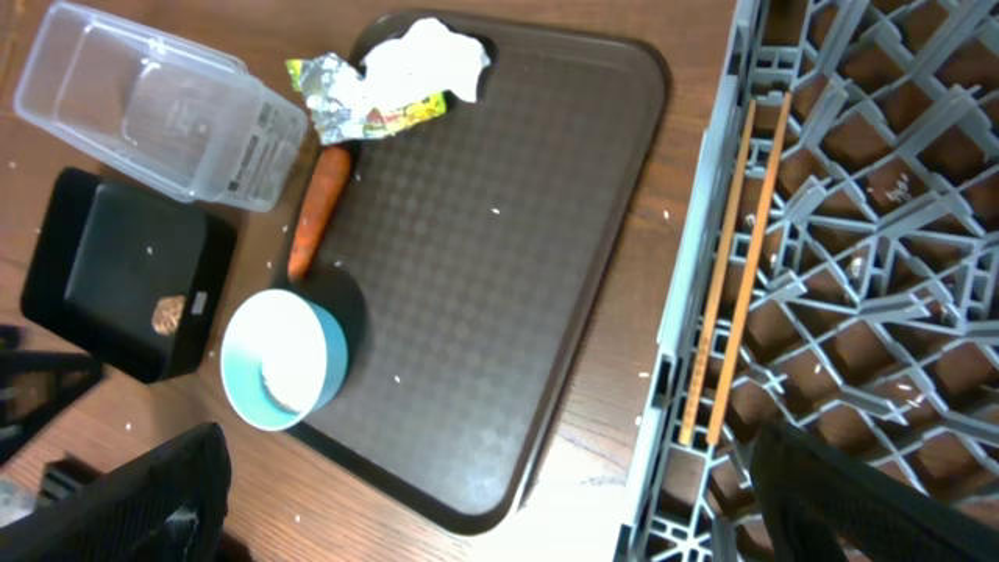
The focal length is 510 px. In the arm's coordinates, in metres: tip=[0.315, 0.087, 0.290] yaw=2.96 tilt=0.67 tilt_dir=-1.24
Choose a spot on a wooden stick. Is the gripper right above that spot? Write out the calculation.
Wooden stick: pixel (743, 298)
Where the gripper would land: (644, 382)
Error right in the picture ≈ 0.067 m
Error up in the picture ≈ 0.057 m
Picture right, in the arm's axes = (cos(yaw), sin(yaw)) = (cos(2.96), sin(2.96)) = (-0.984, 0.181)
Picture up, in the arm's axes = (-sin(yaw), cos(yaw)) = (-0.181, -0.984)
Move = error right × picture right + error up × picture up = 0.067 × (-0.984, 0.181) + 0.057 × (-0.181, -0.984) = (-0.076, -0.044) m
Goal = tip + move = (0.315, 0.087) + (-0.076, -0.044) = (0.239, 0.043) m
Distance to move = √((-0.076)² + (-0.044)²) = 0.088 m
Lined up (within 0.02 m)? 0.088 ≥ 0.02, so no
